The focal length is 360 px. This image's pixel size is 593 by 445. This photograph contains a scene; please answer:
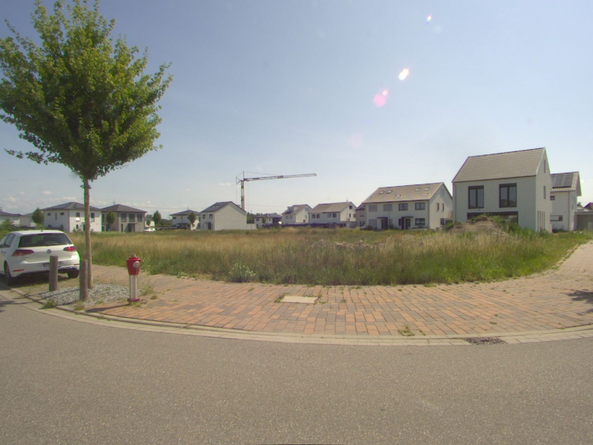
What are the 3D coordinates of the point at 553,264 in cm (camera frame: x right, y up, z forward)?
(876, -140, 1232)

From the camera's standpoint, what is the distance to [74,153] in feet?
25.4

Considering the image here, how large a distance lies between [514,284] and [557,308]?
233 centimetres

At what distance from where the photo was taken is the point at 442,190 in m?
73.0

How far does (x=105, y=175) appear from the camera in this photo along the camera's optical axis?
8.87 meters

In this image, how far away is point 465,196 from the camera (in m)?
40.5

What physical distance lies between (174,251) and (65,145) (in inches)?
287

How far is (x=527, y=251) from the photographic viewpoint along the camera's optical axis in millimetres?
12612

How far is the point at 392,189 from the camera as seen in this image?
78.3 meters

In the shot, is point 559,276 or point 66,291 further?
point 559,276

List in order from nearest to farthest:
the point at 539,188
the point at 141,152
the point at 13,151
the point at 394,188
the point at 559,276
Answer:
1. the point at 13,151
2. the point at 141,152
3. the point at 559,276
4. the point at 539,188
5. the point at 394,188

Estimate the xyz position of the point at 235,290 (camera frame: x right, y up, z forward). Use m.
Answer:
(-1.46, -1.56, 8.69)

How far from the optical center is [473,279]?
30.5 ft

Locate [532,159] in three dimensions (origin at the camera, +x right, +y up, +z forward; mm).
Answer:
(25541, 6529, 39264)

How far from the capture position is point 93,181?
876 cm

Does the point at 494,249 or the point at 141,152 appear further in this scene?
the point at 494,249

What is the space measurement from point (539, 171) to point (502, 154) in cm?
650

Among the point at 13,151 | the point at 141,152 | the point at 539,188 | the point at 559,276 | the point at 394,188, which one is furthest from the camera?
the point at 394,188

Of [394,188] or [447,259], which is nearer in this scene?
[447,259]

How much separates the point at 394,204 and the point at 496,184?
34.3 m

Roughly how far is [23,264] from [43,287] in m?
0.99

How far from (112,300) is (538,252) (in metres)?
15.6

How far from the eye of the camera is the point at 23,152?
8051 mm
